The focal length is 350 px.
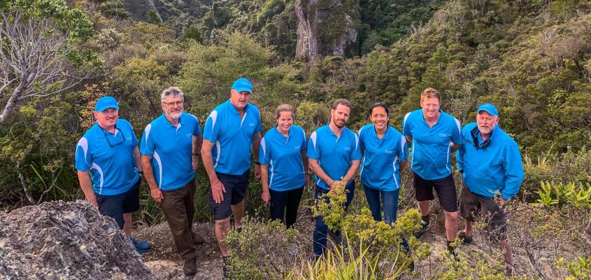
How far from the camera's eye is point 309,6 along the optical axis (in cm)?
5897

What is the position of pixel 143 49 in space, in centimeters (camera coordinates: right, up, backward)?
(-835, 496, -1922)

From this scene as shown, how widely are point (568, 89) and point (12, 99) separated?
1565 cm

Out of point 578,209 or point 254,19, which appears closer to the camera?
point 578,209

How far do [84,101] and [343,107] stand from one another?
5898 mm

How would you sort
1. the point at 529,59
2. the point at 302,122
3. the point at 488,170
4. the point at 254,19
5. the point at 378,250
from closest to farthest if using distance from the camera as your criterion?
the point at 378,250, the point at 488,170, the point at 302,122, the point at 529,59, the point at 254,19

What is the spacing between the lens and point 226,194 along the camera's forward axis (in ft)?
10.7

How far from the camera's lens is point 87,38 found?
765 cm

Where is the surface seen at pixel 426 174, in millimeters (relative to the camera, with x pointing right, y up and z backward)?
(1329, -350, -3547)

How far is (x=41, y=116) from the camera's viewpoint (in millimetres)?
5203

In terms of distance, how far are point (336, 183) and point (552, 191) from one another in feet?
8.98

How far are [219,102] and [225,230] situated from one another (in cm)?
1628

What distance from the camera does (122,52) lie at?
57.4 ft

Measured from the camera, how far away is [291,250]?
2.76m

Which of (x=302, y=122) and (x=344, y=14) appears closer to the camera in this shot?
(x=302, y=122)

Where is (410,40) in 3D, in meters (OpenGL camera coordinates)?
(13.56, 11.79, -41.50)

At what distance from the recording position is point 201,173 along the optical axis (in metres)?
4.16

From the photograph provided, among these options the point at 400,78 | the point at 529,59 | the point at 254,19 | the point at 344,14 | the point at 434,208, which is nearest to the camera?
the point at 434,208

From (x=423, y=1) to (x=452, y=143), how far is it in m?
67.8

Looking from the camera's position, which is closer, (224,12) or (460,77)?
(460,77)

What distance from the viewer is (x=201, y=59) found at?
67.6 feet

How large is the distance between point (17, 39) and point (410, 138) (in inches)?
361

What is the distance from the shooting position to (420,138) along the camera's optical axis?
346 cm
